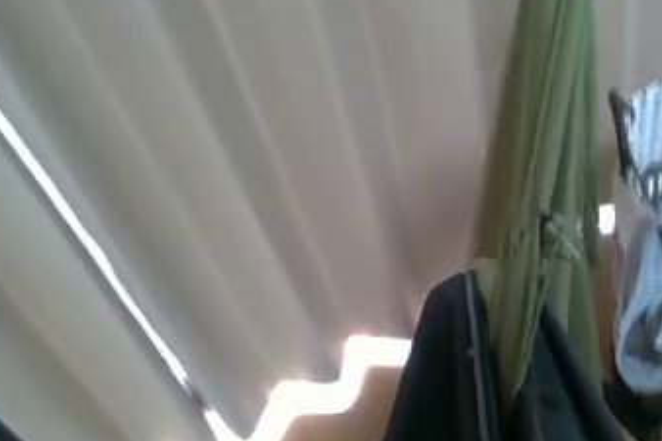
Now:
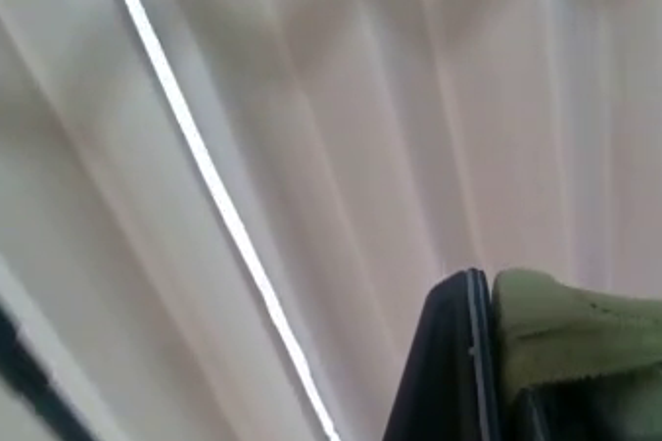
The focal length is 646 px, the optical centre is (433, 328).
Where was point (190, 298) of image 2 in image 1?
out of view
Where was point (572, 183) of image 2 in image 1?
[334, 54]
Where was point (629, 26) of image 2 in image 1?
out of view
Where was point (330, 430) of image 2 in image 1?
[149, 329]
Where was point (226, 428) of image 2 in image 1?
[38, 340]
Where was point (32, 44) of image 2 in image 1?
out of view
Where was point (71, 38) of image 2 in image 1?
out of view
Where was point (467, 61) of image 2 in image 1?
out of view
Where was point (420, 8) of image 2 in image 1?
out of view
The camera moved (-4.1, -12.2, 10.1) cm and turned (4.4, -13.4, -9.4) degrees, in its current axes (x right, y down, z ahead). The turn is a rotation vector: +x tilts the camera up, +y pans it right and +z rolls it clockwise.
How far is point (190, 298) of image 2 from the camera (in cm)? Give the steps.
Match in image 1: out of view, so can't triangulate
Estimated depth ≈ 77.1 cm
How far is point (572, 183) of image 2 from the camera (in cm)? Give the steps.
Match in image 1: (334, 54)
Lens distortion: small
With the camera's turn undone = (334, 54) rotated by (-4.4, 13.4, 9.4) degrees = (527, 111)
Shift in y = 111 - 183 = -72 px
Pixels from centre = 111 - 328 = -217 px
Depth = (focal length × move down - pixels from centre × move ahead) / shift = (646 × (-12.2) - (-217) × 10.1) / (-72) = (-7881.2 - (-2191.7)) / (-72) = -5689.5 / (-72) = 79.0 cm
